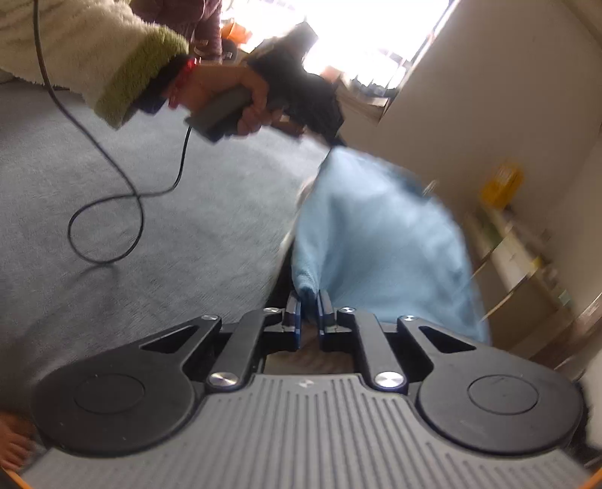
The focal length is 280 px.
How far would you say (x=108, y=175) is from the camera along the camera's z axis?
37.0 cm

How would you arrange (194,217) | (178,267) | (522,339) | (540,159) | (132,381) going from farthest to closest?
(540,159), (522,339), (194,217), (178,267), (132,381)

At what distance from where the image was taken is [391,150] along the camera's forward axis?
1.592 metres

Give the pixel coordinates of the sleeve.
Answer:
(87, 48)

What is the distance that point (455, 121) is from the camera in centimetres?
137.7

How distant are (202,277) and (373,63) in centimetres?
231.8

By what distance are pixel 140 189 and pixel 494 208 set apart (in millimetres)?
1518

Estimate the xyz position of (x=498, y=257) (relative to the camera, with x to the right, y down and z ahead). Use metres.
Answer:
(0.860, 0.120, 1.027)

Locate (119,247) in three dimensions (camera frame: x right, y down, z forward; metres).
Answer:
(-0.236, 0.021, 0.296)

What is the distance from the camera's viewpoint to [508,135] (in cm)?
126.5

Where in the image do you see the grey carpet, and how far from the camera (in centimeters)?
(210, 226), 41.0 centimeters

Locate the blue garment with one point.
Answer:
(379, 241)

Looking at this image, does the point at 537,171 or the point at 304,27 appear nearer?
the point at 304,27

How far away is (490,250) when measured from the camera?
1.120 meters

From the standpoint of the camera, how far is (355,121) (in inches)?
63.01

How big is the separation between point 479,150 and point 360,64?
1267 millimetres

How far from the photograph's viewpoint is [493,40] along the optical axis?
105.9 centimetres

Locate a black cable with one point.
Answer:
[112,204]

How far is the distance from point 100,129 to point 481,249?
1.516 meters

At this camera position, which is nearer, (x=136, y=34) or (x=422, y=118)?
(x=136, y=34)

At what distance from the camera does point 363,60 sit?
2.001m
